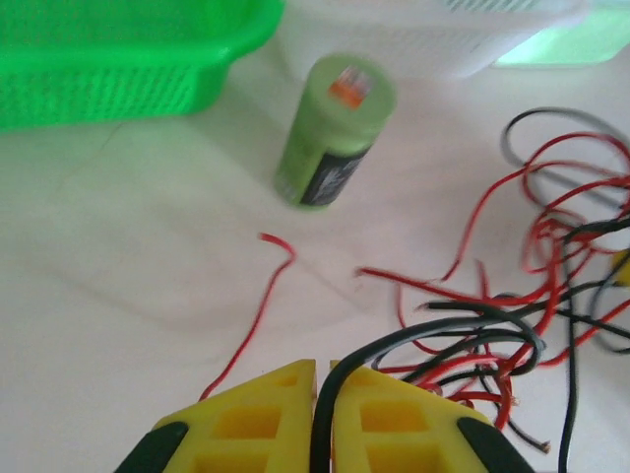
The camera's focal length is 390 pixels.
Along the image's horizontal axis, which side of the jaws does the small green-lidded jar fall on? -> right
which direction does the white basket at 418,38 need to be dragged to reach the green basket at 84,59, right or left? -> left
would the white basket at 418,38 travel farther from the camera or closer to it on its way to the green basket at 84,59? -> closer
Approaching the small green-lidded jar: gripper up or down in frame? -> up
